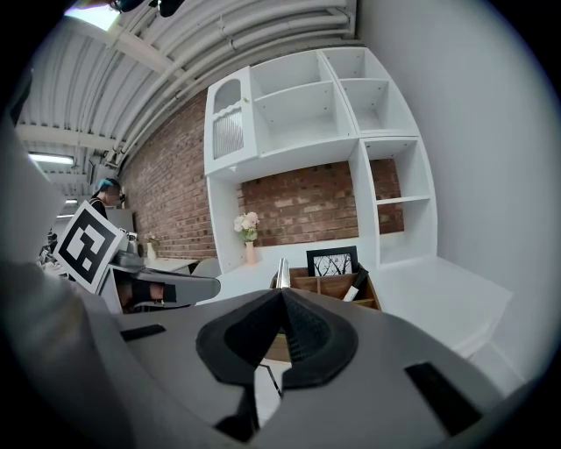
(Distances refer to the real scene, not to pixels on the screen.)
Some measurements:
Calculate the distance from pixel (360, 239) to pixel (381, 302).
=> 40.8 centimeters.
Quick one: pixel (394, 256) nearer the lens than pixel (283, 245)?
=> Yes.
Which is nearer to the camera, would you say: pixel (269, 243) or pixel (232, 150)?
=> Pixel (232, 150).
